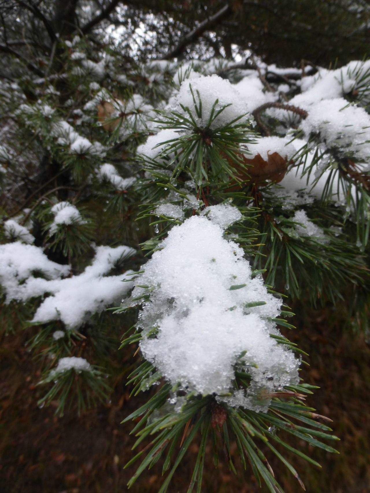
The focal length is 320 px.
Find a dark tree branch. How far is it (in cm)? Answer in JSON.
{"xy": [199, 31], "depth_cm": 167.3}
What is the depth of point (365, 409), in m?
2.063
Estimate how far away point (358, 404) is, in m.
2.089
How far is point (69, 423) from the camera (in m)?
2.142
